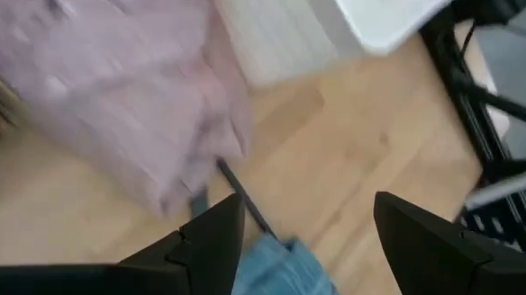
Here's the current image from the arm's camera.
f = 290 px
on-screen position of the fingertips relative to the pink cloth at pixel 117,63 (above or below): Below.
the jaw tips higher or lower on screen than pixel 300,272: Higher.
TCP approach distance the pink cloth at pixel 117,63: 14 cm.
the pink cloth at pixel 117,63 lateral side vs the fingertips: Left.
